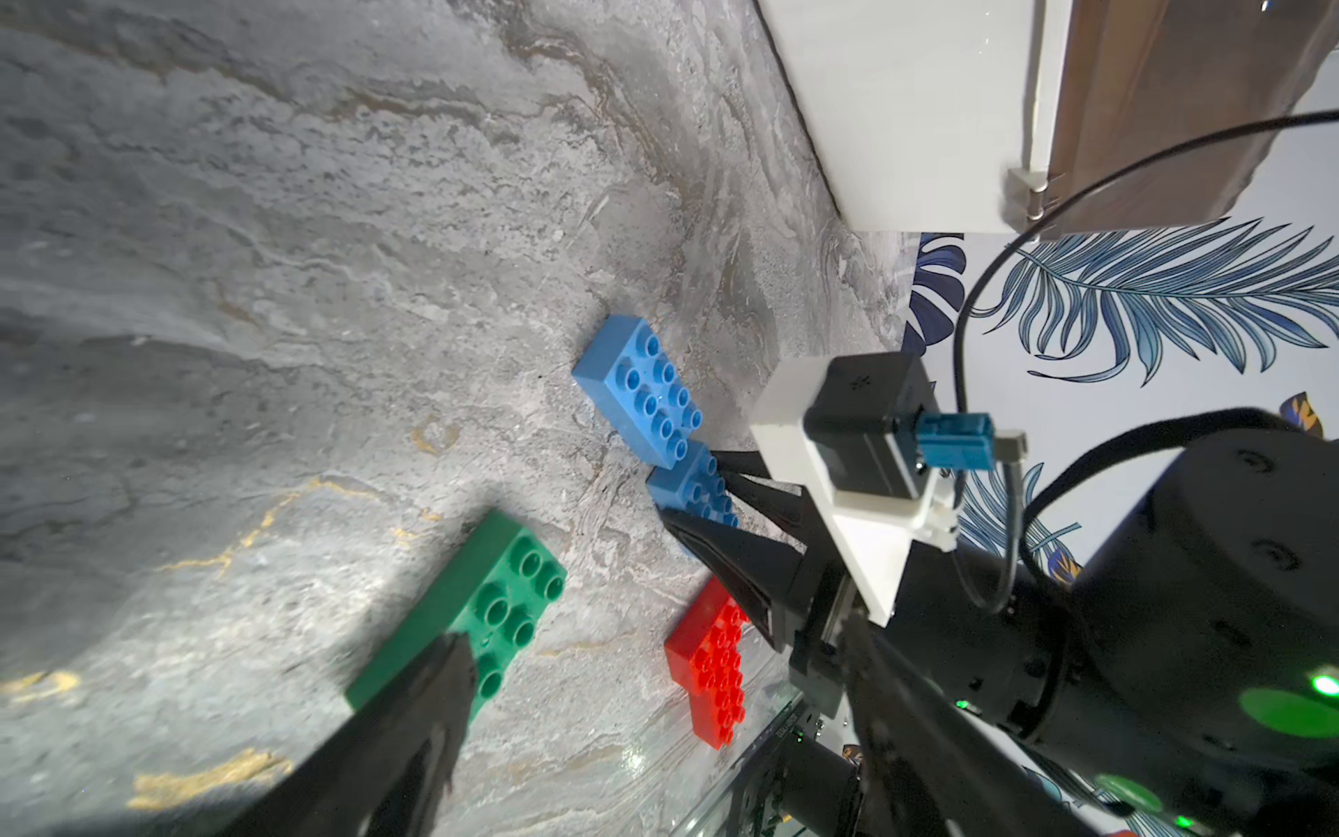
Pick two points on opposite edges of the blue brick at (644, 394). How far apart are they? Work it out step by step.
Physical span ≈ 6.7 cm
Endpoints: (597, 333), (686, 449)
Span in pixels = √((686 - 597)² + (449 - 333)²) = 146 px
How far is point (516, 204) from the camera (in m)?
0.16
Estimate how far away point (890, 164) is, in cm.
30.7
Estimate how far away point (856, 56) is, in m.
0.25
